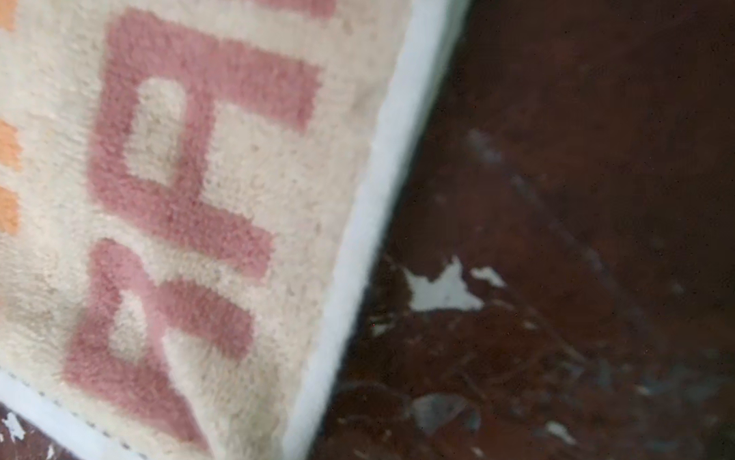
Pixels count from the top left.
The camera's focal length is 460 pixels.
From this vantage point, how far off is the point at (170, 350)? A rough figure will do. 4 in
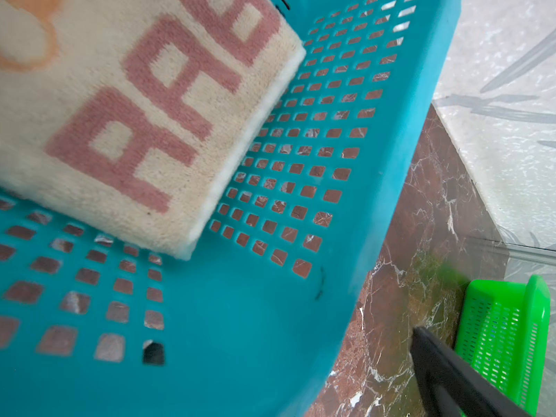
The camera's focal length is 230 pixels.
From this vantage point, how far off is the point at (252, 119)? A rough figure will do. 5 in
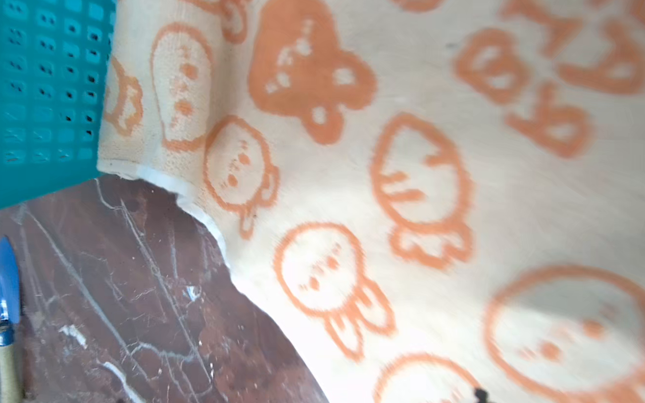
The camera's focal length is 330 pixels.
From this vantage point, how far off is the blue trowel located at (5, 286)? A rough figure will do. 13 in
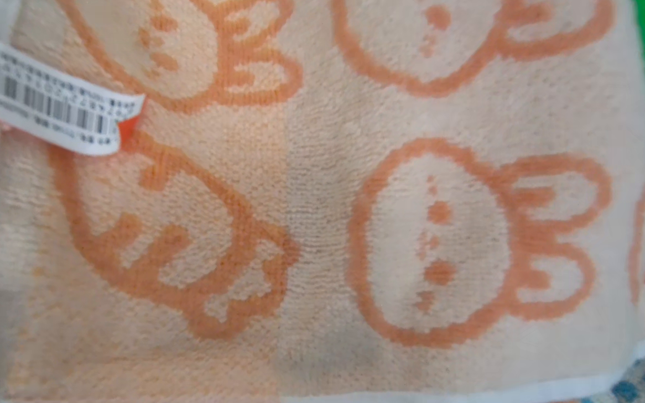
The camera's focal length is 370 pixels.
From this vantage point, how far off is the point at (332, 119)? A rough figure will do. 4 in
